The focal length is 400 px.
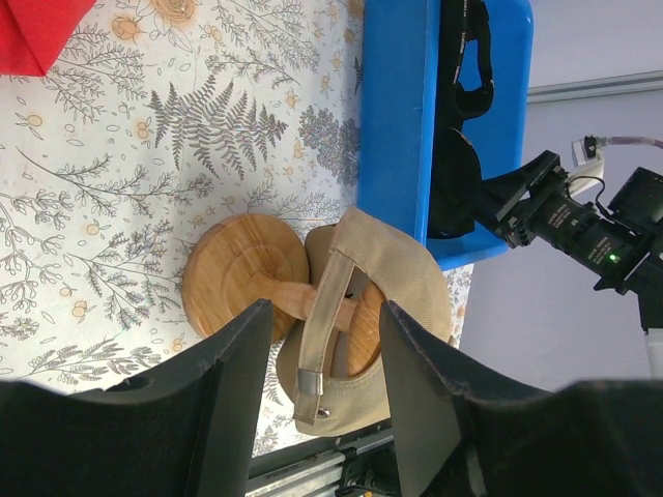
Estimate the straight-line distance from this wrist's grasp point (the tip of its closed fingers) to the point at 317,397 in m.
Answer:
0.150

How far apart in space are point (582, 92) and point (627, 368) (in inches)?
21.74

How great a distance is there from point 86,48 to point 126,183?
0.353 feet

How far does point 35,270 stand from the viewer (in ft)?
1.009

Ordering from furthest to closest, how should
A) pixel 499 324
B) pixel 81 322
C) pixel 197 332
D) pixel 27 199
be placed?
pixel 499 324
pixel 197 332
pixel 81 322
pixel 27 199

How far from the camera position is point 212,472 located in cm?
7.7

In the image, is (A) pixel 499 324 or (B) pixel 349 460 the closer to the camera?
(B) pixel 349 460

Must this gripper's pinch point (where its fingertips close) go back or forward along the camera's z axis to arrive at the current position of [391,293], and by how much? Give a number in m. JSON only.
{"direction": "forward", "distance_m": 0.123}

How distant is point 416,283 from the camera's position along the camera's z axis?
0.946 feet

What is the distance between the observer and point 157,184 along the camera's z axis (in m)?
0.367

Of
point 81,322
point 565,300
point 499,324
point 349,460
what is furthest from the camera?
point 499,324

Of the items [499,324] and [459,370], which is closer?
[459,370]

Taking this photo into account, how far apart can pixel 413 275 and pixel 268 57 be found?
29.9 centimetres

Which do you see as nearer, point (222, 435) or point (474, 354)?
point (222, 435)

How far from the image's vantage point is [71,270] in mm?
326

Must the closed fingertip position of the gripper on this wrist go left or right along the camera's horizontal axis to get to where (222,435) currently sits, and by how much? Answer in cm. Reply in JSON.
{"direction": "left", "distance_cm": 1.9}

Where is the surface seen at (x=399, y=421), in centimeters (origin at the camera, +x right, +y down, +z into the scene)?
(1.8, 4.5, 10.8)

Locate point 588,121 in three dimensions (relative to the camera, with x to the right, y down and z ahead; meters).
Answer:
(0.526, -0.274, 0.820)

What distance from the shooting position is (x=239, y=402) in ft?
0.324

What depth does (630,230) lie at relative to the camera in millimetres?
420

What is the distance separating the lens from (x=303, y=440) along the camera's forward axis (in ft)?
1.838

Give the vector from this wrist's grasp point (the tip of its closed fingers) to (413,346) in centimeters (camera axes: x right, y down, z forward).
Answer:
(2.3, 0.3, -5.3)

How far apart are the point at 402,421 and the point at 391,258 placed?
0.626ft

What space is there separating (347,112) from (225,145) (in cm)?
19.5

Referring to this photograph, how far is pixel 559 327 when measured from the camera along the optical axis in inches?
32.22

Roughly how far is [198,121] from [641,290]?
1.548ft

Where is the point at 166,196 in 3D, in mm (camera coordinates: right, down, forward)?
(-156, -54, 374)
